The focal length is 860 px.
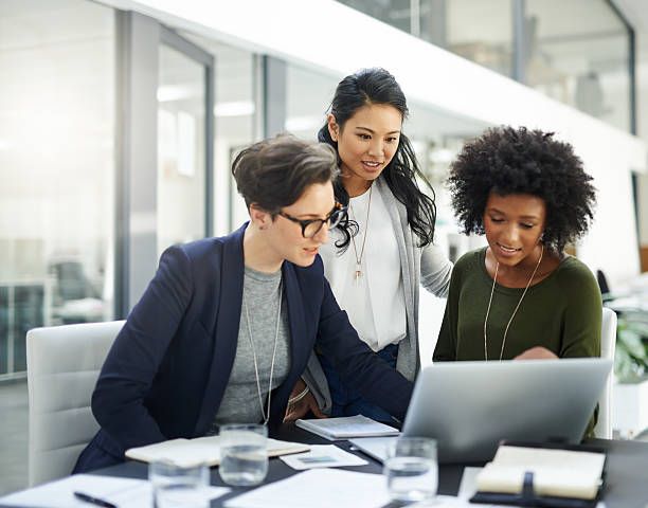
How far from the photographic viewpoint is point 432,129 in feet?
29.9

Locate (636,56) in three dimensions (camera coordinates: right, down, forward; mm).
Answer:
(4005, -2527, 11023)

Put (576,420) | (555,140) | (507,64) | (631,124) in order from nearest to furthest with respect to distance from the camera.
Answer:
(576,420) < (555,140) < (507,64) < (631,124)

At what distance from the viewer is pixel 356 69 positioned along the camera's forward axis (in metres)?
4.38

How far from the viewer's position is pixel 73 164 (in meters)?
3.46

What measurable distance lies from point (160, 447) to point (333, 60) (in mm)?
2942

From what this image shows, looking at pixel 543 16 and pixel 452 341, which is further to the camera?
pixel 543 16

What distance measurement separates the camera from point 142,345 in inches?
66.0

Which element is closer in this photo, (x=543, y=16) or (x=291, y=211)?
(x=291, y=211)

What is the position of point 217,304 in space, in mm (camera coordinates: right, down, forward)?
(-223, 105, 1803)

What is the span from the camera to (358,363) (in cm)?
199

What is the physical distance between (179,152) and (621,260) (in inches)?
234

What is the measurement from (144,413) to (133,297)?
5.91 feet

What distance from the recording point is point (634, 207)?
10.8 metres

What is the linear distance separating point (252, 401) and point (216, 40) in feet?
7.43

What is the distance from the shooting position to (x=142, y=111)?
11.3 feet

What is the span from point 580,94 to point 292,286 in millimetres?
7799

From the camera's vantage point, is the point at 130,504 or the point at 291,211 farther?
the point at 291,211

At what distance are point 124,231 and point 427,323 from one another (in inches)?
56.9

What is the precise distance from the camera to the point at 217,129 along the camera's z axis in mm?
4945

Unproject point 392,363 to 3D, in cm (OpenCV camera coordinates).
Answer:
(18, 29, 227)

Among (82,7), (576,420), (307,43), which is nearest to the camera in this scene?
(576,420)

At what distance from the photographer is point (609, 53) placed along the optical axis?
1001 cm
